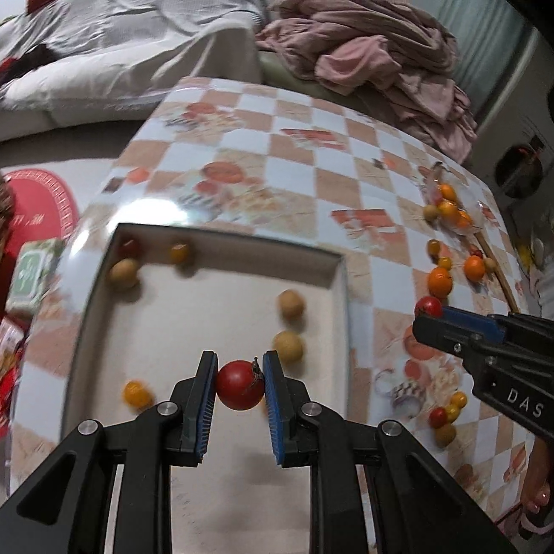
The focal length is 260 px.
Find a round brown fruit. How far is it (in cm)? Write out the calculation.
Position in the image: (291, 302)
Edges: (287, 290), (296, 318)
Span in the image = √((296 - 287)² + (318 - 290)²) = 29 px
True span ≈ 2.5 cm
Distance from the camera = focal length × true span / span in the image = 260 × 2.5 / 29 = 22.4 cm
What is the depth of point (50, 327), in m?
0.20
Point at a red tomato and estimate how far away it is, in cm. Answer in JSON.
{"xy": [238, 383], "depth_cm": 10.7}
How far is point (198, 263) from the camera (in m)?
0.24
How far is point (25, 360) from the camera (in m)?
0.18
